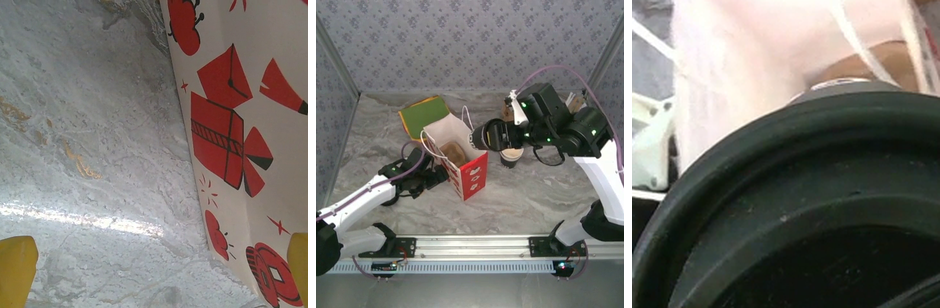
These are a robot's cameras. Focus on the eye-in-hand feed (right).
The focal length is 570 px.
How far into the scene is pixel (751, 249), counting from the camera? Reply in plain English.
It's about 7.8 cm away.
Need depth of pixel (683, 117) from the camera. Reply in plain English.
Around 31.3 cm.
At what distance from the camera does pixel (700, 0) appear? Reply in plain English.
Close to 35.4 cm.
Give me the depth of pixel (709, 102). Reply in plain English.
Around 33.1 cm.
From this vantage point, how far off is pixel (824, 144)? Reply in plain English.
It's roughly 8.7 cm from the lens.
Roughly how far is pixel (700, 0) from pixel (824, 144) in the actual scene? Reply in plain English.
Straight line: 28.7 cm.
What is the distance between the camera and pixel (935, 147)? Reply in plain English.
Estimated at 8.7 cm.
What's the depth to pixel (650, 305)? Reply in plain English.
9.9 cm, roughly.
